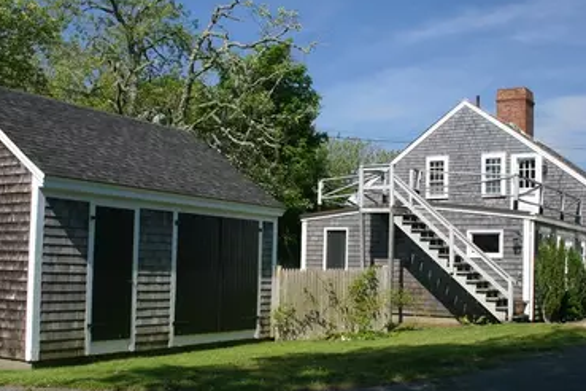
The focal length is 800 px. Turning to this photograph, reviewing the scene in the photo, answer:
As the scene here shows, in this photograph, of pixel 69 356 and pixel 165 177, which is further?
pixel 165 177

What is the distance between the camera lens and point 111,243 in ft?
48.6

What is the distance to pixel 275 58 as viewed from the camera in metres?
37.0

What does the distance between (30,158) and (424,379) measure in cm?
756

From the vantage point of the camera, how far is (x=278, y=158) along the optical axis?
36.5m

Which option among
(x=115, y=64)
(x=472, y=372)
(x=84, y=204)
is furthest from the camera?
(x=115, y=64)

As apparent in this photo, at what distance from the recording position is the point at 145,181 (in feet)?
51.4

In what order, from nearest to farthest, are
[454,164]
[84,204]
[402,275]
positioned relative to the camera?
[84,204] → [402,275] → [454,164]

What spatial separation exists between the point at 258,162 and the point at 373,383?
2436 cm

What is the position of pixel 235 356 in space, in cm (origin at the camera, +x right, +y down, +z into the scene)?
(-108, 304, 1499)

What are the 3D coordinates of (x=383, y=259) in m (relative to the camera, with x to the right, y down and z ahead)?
(2.78, 1.98, 24.47)

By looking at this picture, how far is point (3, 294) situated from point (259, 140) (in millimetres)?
20911

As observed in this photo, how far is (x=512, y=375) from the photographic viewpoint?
38.2ft

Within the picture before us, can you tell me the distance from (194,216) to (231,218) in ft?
4.21

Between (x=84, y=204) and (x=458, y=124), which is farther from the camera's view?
(x=458, y=124)

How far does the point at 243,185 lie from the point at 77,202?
227 inches

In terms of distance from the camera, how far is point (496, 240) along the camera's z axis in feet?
78.3

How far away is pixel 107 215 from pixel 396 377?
6.38 m

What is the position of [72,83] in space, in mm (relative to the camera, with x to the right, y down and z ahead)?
(-10245, -5191, 37124)

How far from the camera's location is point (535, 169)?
95.7ft

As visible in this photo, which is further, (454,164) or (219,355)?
(454,164)

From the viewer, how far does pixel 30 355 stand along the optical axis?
523 inches

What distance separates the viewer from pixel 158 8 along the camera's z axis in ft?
126
